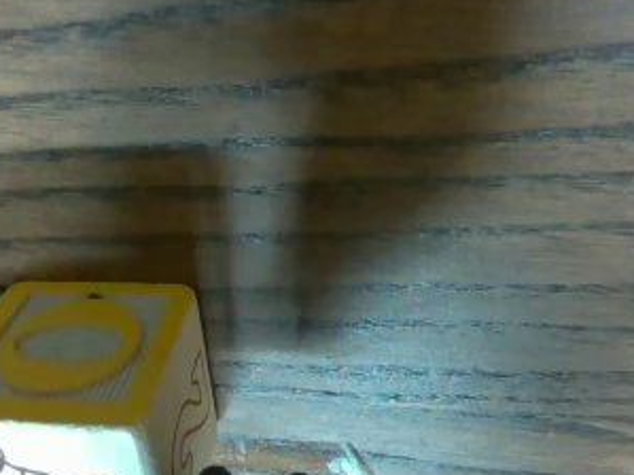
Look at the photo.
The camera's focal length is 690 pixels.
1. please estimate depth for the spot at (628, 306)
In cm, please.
approximately 9.9 centimetres
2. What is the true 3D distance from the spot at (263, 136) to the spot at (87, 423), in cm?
approximately 4.2 centimetres
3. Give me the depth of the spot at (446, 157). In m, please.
approximately 0.090 metres
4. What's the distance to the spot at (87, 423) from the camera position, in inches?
approximately 3.2 inches
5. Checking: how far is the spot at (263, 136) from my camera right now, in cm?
approximately 9.0 centimetres
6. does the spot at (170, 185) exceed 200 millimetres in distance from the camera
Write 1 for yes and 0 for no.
0
